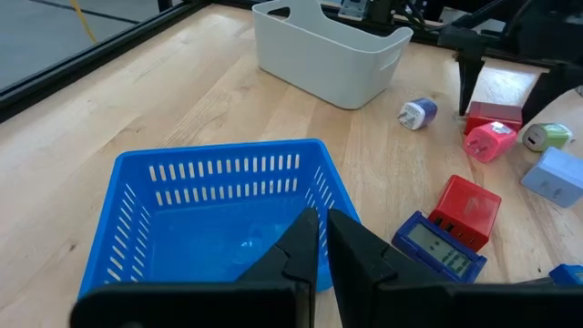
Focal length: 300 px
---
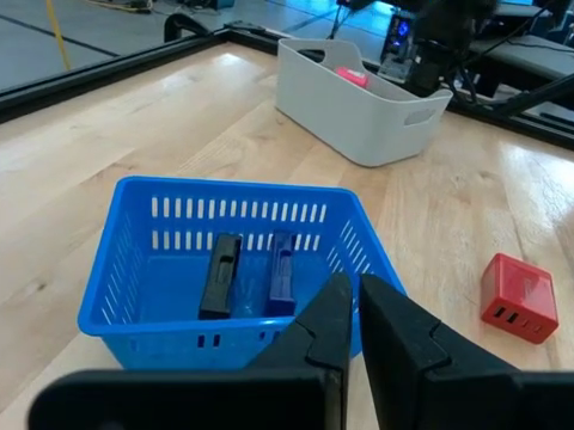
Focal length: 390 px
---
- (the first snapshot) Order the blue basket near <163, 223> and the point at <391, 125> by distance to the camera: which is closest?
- the blue basket near <163, 223>
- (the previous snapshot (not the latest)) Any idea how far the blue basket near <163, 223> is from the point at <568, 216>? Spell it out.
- fifteen inches
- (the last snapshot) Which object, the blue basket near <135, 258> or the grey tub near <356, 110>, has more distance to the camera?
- the grey tub
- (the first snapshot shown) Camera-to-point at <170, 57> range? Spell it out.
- eighteen inches
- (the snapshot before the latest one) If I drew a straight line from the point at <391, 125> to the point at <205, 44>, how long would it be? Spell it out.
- thirteen inches
